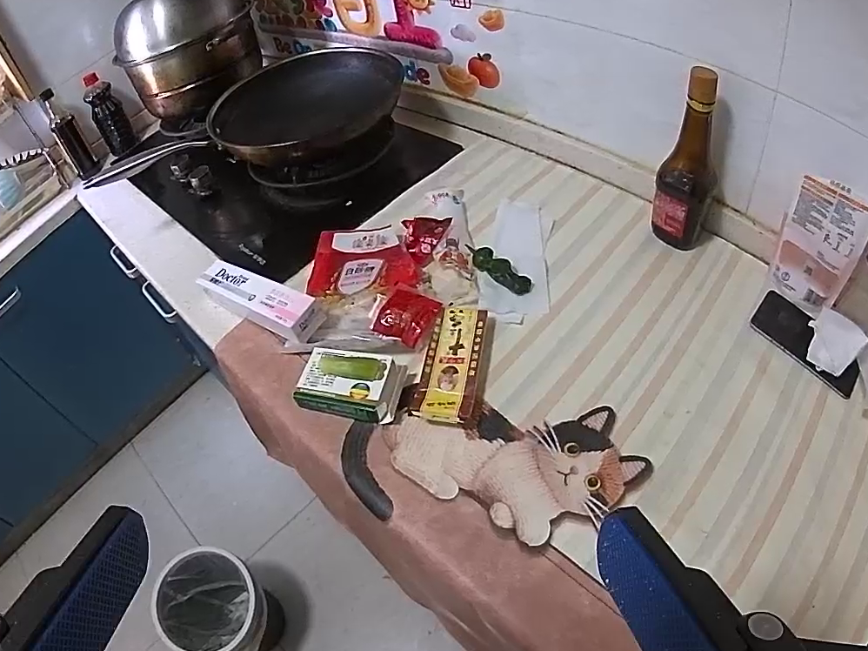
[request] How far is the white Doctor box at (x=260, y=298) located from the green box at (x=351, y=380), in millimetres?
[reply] 166mm
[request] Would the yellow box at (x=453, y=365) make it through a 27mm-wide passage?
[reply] No
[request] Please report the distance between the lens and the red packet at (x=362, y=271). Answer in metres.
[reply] 0.676m
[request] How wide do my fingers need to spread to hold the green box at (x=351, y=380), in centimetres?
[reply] 7.1cm
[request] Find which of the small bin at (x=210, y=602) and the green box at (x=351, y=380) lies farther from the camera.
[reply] The small bin
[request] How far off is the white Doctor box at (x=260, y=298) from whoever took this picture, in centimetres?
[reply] 63.5cm
